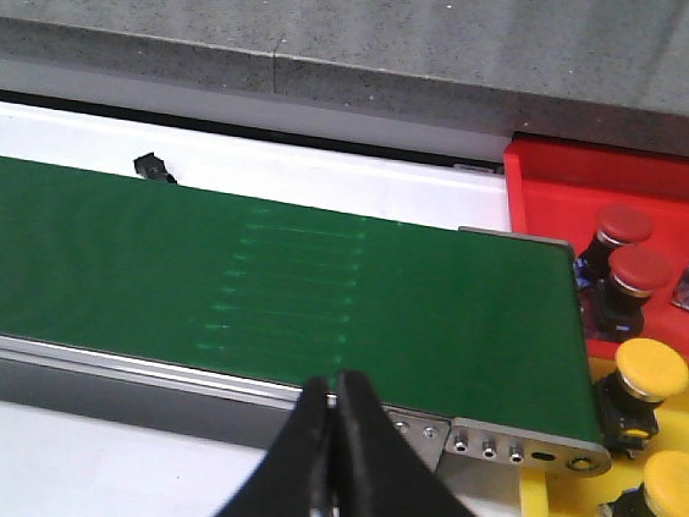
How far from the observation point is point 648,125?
1.699 feet

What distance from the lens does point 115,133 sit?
58.6 cm

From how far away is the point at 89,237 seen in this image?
1.248 ft

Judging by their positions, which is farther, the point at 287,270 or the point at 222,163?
the point at 222,163

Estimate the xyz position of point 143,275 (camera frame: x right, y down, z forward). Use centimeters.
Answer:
(-12.1, 1.0, 36.2)

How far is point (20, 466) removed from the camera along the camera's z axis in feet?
1.134

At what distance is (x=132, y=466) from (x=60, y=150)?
13.24 inches

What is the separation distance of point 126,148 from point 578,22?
47.0cm

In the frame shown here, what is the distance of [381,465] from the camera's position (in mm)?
81

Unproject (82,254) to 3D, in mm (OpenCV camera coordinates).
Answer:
(-162, -2, 370)

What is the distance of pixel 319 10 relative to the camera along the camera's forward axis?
59.6cm

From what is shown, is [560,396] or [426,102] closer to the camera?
[560,396]

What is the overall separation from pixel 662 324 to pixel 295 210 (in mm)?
289

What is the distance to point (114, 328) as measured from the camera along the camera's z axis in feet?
1.093

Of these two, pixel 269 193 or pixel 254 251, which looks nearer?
pixel 254 251

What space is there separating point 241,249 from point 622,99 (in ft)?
1.152

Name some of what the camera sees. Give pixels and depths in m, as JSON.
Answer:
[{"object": "red tray", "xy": [554, 180], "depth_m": 0.577}, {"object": "yellow tray", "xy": [547, 516], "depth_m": 0.320}]

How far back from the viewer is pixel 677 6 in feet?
2.222
